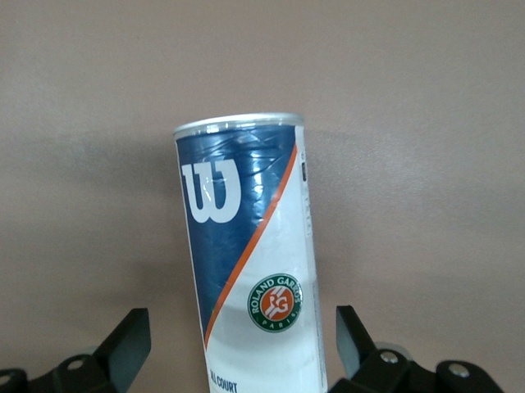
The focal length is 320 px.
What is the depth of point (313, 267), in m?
0.16
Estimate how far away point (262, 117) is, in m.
0.14
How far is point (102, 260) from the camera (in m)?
0.24
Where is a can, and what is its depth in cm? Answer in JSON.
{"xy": [243, 161], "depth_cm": 13.9}
